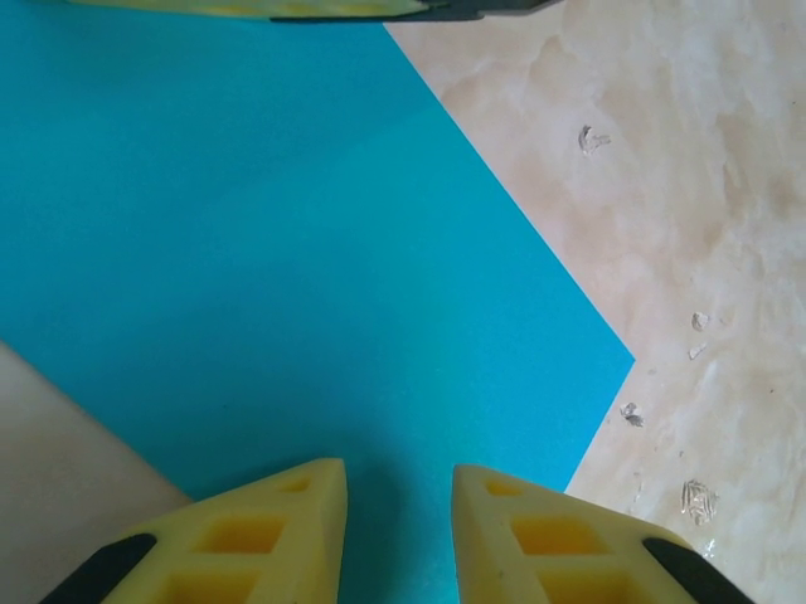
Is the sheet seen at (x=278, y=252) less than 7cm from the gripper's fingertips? yes
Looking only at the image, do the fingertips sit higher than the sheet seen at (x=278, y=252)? no
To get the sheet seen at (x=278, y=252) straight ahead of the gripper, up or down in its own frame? up
